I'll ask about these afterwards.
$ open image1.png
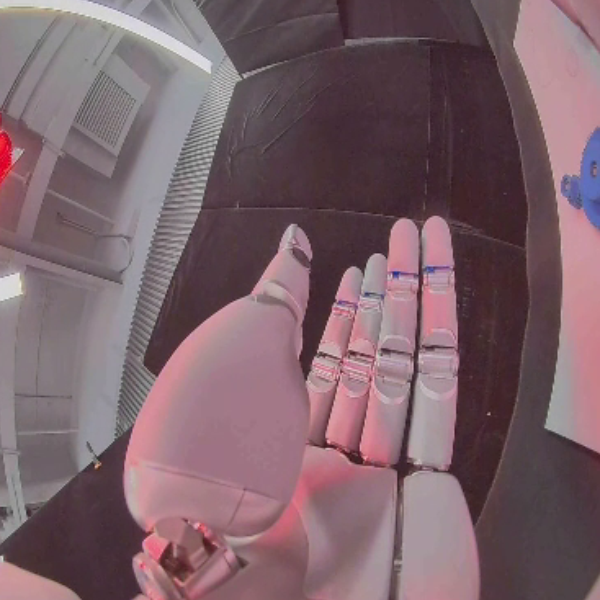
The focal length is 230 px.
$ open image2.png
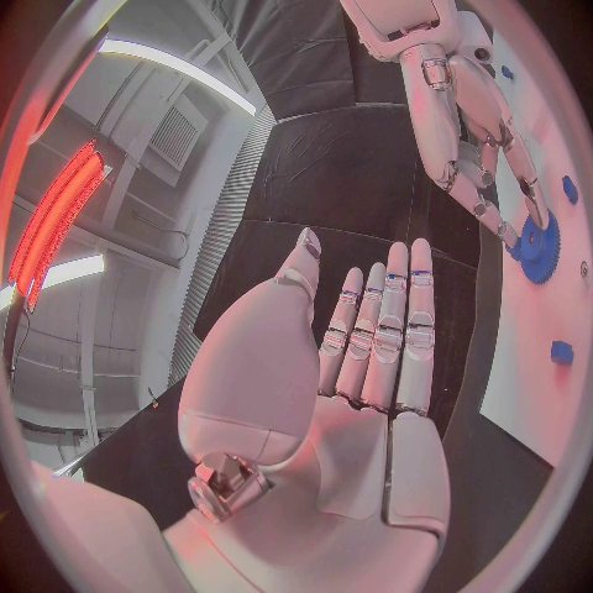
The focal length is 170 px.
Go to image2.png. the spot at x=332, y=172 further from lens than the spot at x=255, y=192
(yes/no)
no
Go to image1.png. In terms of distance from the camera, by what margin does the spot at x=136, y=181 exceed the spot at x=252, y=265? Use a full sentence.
The additional distance from the camera to the spot at x=136, y=181, beyond the spot at x=252, y=265, is 1.7 feet.
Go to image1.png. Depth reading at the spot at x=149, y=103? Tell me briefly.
The spot at x=149, y=103 is at a depth of 4.6 feet.
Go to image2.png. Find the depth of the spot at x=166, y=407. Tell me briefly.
The depth at the spot at x=166, y=407 is 1.9 feet.
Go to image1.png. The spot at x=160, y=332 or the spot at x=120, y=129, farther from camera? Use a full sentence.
Of the pair the spot at x=160, y=332 and the spot at x=120, y=129, the one farther out is the spot at x=120, y=129.
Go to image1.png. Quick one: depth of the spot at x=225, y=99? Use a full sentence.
The spot at x=225, y=99 appears at a camera distance of 3.9 feet.
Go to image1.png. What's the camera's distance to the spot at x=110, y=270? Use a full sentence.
The range from the camera to the spot at x=110, y=270 is 4.3 feet.
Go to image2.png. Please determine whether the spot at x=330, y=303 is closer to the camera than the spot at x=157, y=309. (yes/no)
yes
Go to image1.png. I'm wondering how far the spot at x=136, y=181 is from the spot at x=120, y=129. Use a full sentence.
The segment joining the spot at x=120, y=129 and the spot at x=136, y=181 has a length of 1.6 feet.
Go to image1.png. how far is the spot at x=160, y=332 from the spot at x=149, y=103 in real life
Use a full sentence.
A straight line from the spot at x=149, y=103 to the spot at x=160, y=332 would be 5.7 feet long.
